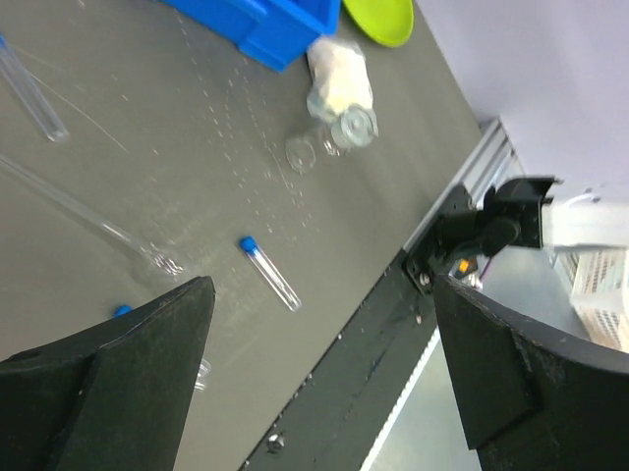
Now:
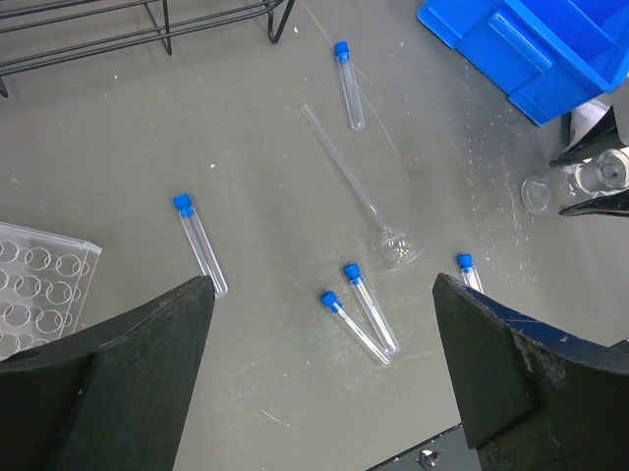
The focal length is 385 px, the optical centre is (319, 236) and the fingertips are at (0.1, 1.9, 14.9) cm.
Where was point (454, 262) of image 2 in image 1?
[238, 249]
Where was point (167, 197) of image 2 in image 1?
out of view
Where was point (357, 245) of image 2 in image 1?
[121, 281]
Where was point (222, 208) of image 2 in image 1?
out of view
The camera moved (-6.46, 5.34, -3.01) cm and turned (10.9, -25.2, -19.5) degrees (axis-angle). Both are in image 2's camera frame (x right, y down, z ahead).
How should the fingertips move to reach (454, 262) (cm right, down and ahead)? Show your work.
Match in image 1: (238, 249)
Lens distortion: small
With the camera's turn undone = (238, 249) rotated by (-10.9, 25.2, 19.5) degrees = (395, 324)
Parallax in y = 324 − 262 = 62 px
Pixels from centre = 324 − 236 = 88 px
Depth = (focal length × move down − pixels from centre × move ahead) ÷ parallax = (385 × 5.34 − 88 × (-3.01)) ÷ 62 = (2055.9 − (-264.88)) ÷ 62 = 2320.78 ÷ 62 = 37.4 cm
Right of the camera = (x − centre x) × depth ÷ focal length = (454 − 319) × 37.4 ÷ 385 = 13.1 cm
Down from the camera = (y − centre y) × depth ÷ focal length = (262 − 236) × 37.4 ÷ 385 = 2.5 cm
From the fingertips = (right, down, depth) − fingertips = (13.1, 2.5, 37.4) − (0.1, 1.9, 14.9) = (13.0, 0.6, 22.5) cm
Between the fingers? no
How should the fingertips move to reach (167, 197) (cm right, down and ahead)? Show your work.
Match in image 1: out of view, so can't triangulate
Depth ≈ 31.1 cm
Right of the camera = (x − centre x) × depth ÷ focal length = (167 − 319) × 31.1 ÷ 385 = -12.3 cm
Down from the camera = (y − centre y) × depth ÷ focal length = (197 − 236) × 31.1 ÷ 385 = -3.2 cm
From the fingertips = (right, down, depth) − fingertips = (-12.3, -3.2, 31.1) − (0.1, 1.9, 14.9) = (-12.4, -5.1, 16.2) cm
Between the fingers? no
